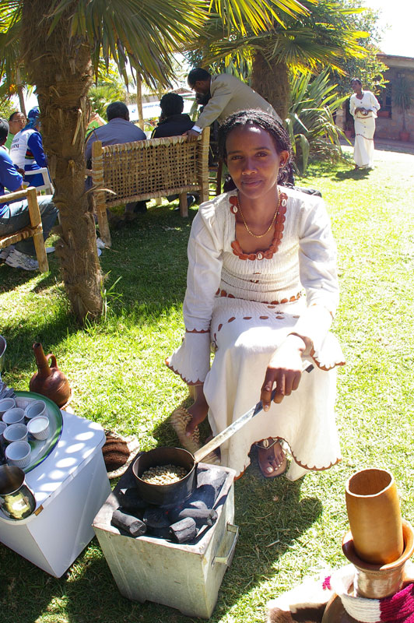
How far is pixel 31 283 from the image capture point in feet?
17.4

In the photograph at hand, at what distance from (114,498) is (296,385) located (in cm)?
86

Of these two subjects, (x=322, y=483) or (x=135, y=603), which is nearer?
(x=135, y=603)

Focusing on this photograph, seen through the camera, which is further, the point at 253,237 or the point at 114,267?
the point at 114,267

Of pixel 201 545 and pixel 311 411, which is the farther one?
pixel 311 411

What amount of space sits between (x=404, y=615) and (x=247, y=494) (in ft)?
4.73

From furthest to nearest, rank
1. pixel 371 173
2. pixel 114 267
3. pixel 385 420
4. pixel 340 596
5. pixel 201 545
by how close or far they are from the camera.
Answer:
1. pixel 371 173
2. pixel 114 267
3. pixel 385 420
4. pixel 201 545
5. pixel 340 596

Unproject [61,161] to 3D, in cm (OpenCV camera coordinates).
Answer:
(-104, -107, 369)

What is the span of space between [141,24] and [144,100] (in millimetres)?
28073

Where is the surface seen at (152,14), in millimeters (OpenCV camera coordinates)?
(-338, -1854, 3217)

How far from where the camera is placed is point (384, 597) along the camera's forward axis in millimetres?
1215

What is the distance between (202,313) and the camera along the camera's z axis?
106 inches

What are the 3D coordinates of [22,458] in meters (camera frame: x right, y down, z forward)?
(-0.75, 0.60, 2.11)

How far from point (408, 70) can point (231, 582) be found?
20.6 m

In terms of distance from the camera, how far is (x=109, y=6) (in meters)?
2.99

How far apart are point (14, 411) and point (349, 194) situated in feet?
24.2

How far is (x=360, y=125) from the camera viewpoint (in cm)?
1096

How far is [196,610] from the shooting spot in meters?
2.03

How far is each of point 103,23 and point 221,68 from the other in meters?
7.71

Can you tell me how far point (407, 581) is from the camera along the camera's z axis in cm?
125

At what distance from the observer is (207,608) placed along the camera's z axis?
78.7 inches

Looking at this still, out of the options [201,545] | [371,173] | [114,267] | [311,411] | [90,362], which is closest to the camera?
[201,545]

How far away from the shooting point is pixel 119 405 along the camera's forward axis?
10.7ft
